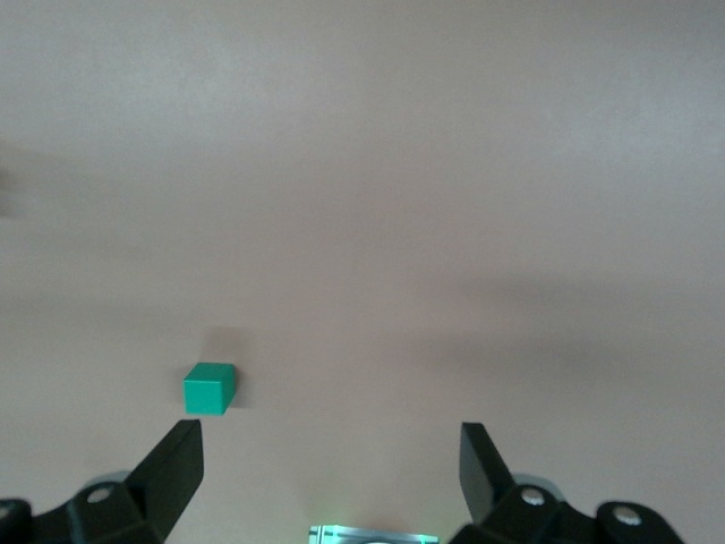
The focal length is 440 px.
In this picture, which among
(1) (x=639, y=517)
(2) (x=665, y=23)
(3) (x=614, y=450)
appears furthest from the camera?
(3) (x=614, y=450)

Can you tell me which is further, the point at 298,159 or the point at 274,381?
the point at 274,381

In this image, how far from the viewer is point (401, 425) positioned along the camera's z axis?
61.2 cm

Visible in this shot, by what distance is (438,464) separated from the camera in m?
0.628

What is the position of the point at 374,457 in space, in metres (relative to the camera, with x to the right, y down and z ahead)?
(0.013, 0.263, 0.626)

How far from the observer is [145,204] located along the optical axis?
0.535 meters

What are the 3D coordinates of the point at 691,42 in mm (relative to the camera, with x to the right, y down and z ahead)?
(362, -257, 483)

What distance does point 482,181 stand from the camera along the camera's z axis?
1.722 feet

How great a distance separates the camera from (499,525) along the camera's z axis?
9.6 cm

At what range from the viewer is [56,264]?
55.5 centimetres

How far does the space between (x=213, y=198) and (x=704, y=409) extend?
713mm

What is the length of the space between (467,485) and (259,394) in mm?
507

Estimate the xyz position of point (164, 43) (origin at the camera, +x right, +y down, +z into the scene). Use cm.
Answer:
(-22.5, -25.8, 48.8)

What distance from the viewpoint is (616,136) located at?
509mm

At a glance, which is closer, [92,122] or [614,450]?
[92,122]

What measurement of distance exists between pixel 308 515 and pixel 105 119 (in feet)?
1.978

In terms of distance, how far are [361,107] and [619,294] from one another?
399 millimetres

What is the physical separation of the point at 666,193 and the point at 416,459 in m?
0.477

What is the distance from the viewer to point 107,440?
62.2 cm

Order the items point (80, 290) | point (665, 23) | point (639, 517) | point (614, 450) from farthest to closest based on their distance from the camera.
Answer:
point (614, 450), point (80, 290), point (665, 23), point (639, 517)

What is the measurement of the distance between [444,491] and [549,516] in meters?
0.608

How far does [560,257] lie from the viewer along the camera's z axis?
0.548 m

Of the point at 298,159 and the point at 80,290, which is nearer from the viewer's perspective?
the point at 298,159
